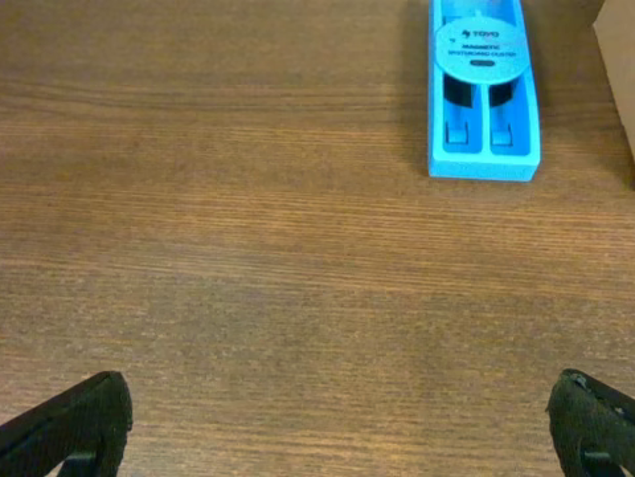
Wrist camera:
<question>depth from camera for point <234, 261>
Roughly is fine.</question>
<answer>21 centimeters</answer>
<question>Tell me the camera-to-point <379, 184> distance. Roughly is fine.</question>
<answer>23 centimeters</answer>
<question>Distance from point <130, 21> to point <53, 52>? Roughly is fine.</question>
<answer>6 centimeters</answer>
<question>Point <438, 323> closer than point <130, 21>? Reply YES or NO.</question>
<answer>YES</answer>
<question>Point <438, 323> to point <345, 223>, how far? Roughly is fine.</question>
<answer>7 centimeters</answer>
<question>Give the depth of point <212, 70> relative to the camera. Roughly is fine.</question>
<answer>28 centimeters</answer>
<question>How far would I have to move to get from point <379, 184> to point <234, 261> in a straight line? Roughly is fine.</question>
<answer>8 centimeters</answer>
